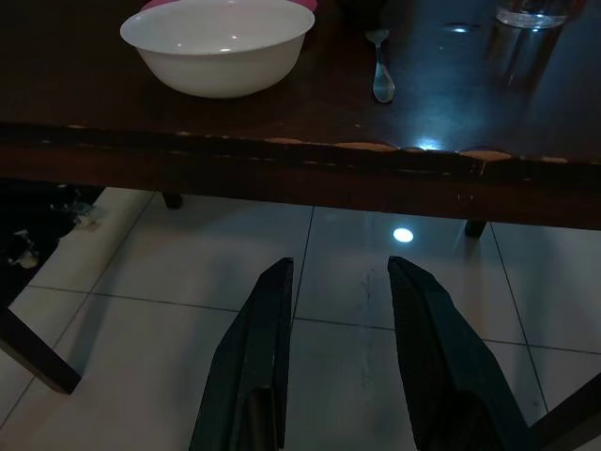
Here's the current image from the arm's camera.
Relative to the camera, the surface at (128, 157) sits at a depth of 27.2 cm.
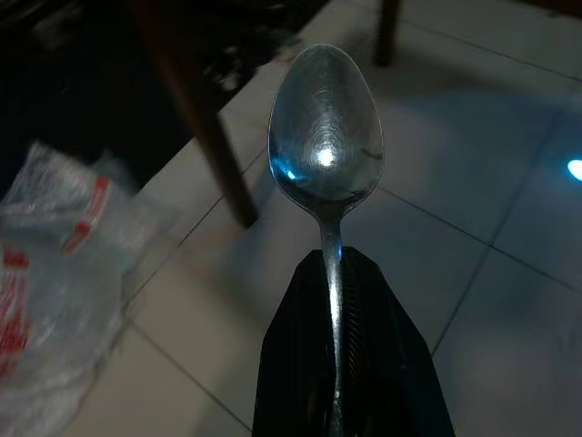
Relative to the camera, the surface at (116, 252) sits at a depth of 82.4 cm.
